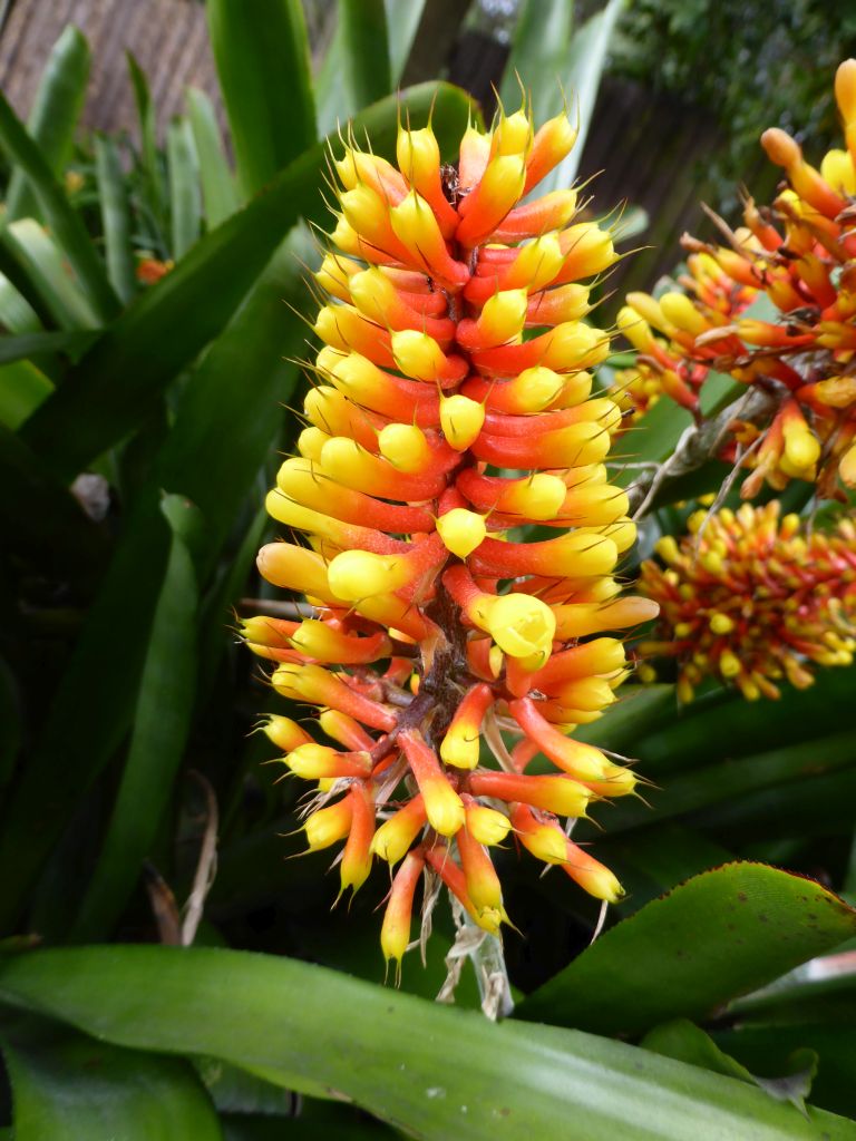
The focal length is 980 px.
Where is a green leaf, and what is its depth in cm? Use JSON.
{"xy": [195, 295], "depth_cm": 23.3}
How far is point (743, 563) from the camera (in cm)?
21.3
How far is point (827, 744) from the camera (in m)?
0.227
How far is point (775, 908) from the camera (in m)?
0.153
